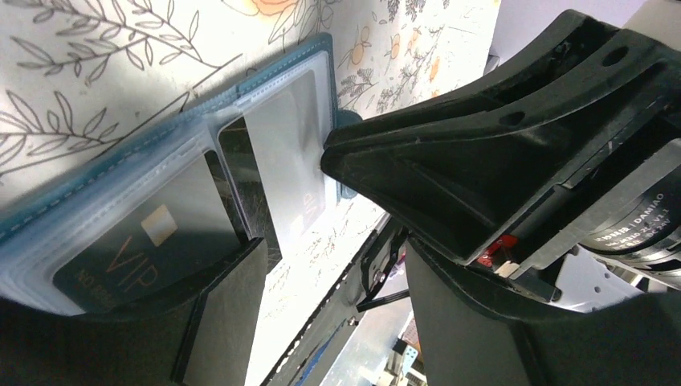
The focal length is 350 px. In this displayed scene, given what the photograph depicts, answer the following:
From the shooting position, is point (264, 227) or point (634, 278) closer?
point (264, 227)

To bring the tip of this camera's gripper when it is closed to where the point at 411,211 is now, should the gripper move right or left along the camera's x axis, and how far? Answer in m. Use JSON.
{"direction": "right", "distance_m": 0.034}

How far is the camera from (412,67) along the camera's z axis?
10.01 inches

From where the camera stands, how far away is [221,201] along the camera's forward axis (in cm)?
12.1

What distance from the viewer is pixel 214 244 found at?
125mm

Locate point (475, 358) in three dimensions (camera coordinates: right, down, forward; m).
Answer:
(0.028, 0.034, 0.073)

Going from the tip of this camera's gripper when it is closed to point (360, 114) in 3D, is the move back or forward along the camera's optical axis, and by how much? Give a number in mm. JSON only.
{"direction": "forward", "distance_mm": 65}

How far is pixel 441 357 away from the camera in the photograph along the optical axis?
3.87 inches

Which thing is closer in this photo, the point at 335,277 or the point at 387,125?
the point at 387,125

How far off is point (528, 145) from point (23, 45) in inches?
5.81

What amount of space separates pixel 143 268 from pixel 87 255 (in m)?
0.02

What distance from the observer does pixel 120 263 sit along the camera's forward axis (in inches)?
3.66

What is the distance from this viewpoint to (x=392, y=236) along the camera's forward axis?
34.6cm

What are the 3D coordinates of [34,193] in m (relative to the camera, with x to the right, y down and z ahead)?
(-0.075, -0.001, 0.083)

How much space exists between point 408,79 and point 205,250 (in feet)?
0.65

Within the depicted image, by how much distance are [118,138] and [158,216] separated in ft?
0.08

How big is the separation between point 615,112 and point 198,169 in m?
0.13

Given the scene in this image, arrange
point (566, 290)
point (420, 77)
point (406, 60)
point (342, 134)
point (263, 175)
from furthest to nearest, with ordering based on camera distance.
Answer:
point (566, 290) → point (420, 77) → point (406, 60) → point (342, 134) → point (263, 175)

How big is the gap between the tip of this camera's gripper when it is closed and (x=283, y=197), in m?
0.03

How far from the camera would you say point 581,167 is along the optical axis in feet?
0.39

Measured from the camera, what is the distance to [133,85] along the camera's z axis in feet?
0.31

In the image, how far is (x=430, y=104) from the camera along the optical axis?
0.515 feet

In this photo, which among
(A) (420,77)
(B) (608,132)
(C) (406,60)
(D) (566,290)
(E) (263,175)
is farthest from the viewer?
(D) (566,290)

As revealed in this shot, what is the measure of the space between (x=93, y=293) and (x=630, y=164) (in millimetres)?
169

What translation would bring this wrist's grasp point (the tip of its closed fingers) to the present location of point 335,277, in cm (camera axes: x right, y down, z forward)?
(-0.4, 4.8, 13.6)

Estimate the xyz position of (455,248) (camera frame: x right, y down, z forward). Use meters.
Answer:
(0.050, 0.023, 0.153)

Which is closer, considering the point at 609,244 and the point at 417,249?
the point at 417,249
